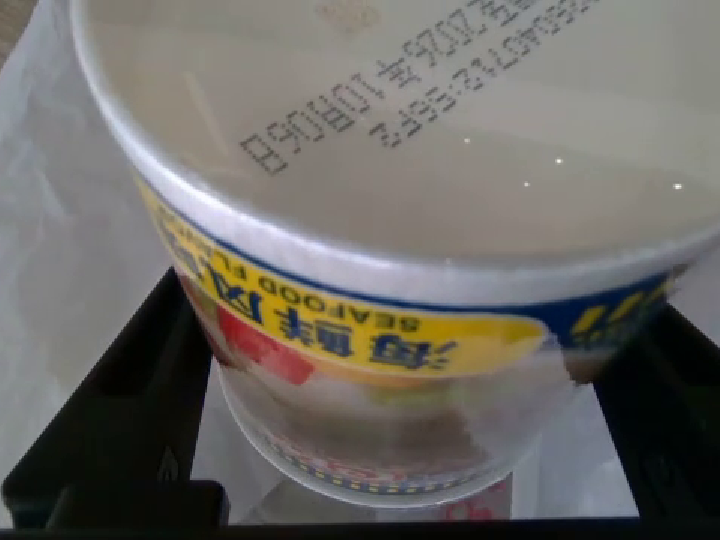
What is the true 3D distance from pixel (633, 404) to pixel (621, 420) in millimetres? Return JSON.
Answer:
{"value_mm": 6}
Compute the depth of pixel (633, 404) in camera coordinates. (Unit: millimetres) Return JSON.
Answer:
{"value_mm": 90}
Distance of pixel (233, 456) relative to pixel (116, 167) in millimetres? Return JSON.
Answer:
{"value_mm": 113}
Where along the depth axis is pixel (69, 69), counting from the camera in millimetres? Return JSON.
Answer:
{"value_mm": 183}
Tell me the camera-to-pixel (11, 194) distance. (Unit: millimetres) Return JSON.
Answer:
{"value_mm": 171}
